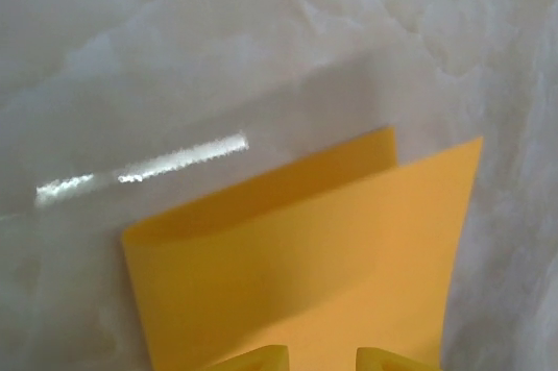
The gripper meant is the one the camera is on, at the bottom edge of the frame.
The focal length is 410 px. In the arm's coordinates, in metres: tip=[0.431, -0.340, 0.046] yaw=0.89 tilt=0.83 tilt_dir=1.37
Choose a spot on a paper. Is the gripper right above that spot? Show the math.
Paper: pixel (306, 244)
Spot straight below the gripper: (262, 336)
Gap right in the image ≈ 0.015 m
Gap up in the image ≈ 0.024 m
Image right, in the arm's axes = (cos(yaw), sin(yaw)) = (cos(0.89), sin(0.89)) = (0.629, 0.777)
Image up, in the arm's axes = (-sin(yaw), cos(yaw)) = (-0.777, 0.629)
Move = gap right · image right + gap up · image up = 0.015 · (0.629, 0.777) + 0.024 · (-0.777, 0.629) = (-0.009, 0.027) m
Goal = tip + move = (0.431, -0.340) + (-0.009, 0.027) = (0.422, -0.313) m
Distance to move = √((-0.009)² + 0.027²) = 0.028 m
Lined up (within 0.02 m)? 0.028 ≥ 0.02, so no
